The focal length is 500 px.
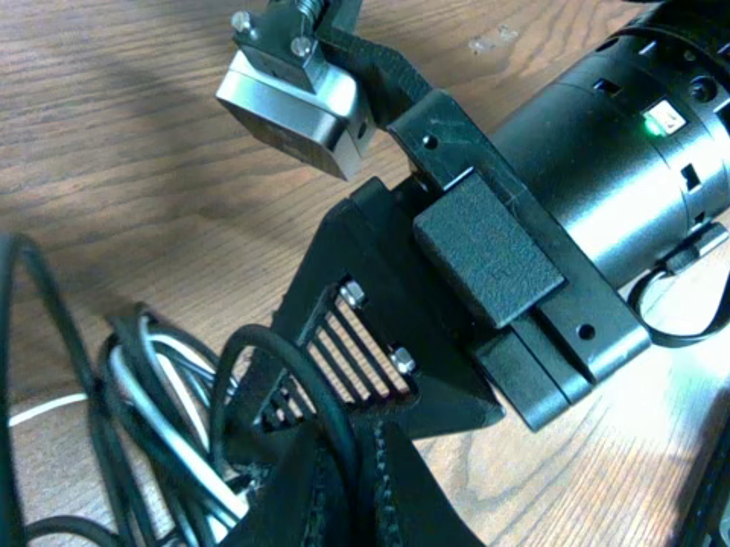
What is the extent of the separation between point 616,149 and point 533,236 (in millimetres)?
30

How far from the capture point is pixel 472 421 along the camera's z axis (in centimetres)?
11.5

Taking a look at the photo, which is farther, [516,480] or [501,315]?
[516,480]

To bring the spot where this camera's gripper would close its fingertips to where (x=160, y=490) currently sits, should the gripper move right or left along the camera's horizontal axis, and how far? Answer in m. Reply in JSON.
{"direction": "left", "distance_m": 0.090}

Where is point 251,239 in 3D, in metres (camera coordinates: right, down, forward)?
(-0.066, -0.020, 0.286)

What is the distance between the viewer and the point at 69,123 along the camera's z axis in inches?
9.97

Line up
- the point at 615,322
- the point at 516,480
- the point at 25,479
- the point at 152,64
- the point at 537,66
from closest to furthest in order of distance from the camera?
the point at 615,322 < the point at 25,479 < the point at 152,64 < the point at 516,480 < the point at 537,66

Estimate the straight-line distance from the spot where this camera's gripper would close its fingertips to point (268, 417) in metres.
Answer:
0.057

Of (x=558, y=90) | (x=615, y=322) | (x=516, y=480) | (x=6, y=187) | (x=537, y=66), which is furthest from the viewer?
(x=537, y=66)

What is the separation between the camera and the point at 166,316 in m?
0.250

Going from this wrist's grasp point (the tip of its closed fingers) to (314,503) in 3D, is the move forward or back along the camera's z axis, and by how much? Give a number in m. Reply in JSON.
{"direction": "back", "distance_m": 0.027}

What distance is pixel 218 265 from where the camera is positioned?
272 mm

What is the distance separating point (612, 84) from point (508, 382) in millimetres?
72

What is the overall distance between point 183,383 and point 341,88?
16.2 centimetres

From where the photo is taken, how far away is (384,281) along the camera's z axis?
0.385ft

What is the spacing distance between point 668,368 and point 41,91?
20.67 inches

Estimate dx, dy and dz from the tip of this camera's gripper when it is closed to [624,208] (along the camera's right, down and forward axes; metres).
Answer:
(0.059, -0.048, 0.013)

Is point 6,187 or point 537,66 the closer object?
point 6,187

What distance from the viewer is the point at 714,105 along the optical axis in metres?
0.110

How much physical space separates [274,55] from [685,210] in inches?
4.41

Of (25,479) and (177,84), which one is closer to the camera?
(25,479)

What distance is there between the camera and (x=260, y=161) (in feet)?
1.000

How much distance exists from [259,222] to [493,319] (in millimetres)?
220

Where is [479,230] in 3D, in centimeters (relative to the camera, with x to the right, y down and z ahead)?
(2.3, -0.9, 9.9)

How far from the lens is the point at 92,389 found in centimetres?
22.2

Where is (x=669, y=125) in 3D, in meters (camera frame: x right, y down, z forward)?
(0.066, -0.032, 0.108)

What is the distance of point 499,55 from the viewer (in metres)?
0.470
